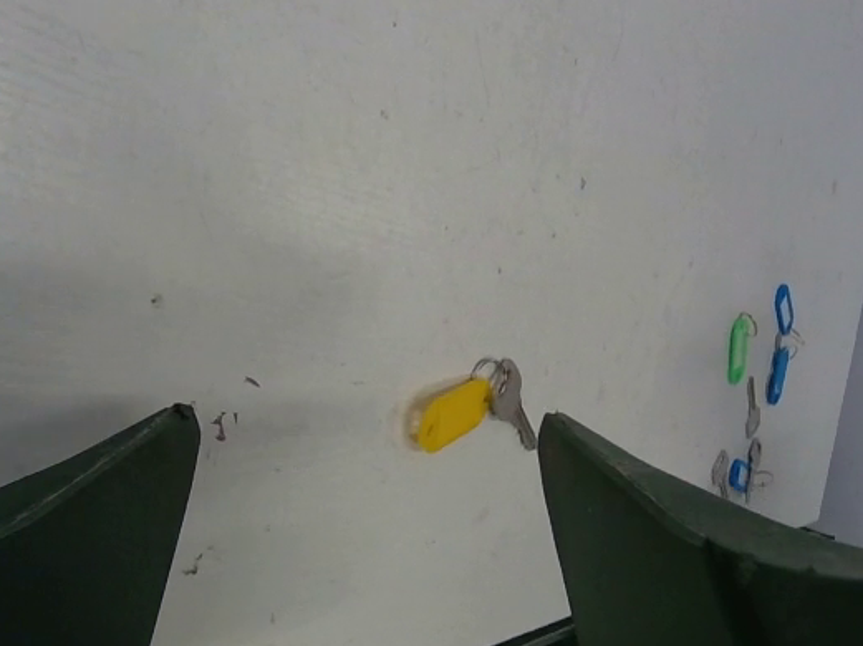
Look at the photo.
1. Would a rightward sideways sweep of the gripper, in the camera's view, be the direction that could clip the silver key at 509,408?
Yes
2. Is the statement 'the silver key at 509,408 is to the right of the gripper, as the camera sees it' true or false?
True
